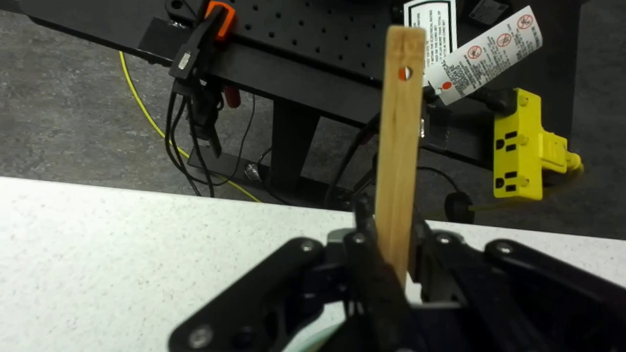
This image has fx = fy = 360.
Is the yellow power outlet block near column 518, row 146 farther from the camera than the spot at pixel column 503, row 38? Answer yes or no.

Yes

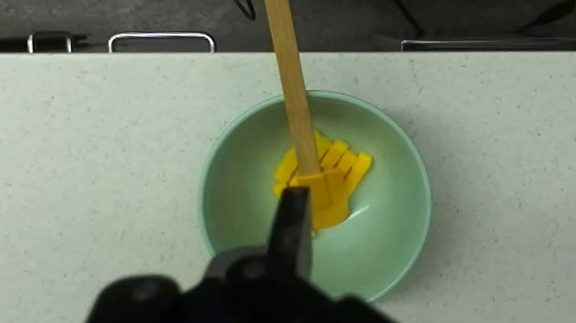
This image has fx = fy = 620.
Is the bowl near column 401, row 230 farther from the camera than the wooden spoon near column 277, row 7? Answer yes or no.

Yes

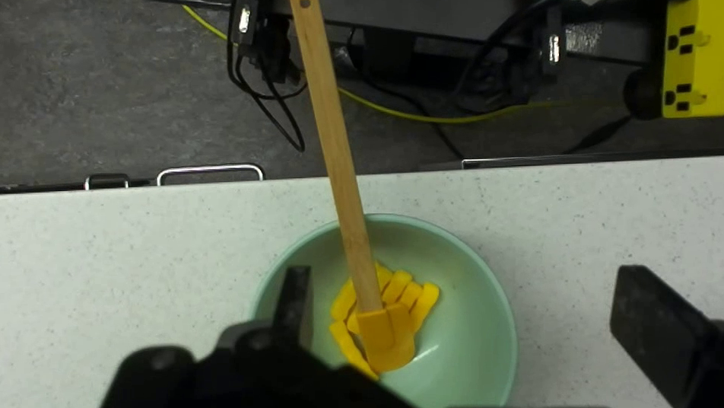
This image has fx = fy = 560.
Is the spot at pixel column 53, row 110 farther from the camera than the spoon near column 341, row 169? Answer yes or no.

Yes

